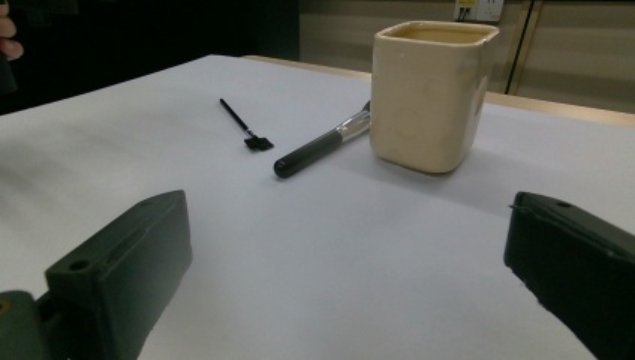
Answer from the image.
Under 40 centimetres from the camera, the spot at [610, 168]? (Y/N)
Y
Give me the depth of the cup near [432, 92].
About 23.8 centimetres
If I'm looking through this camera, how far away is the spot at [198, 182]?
About 29.3 centimetres
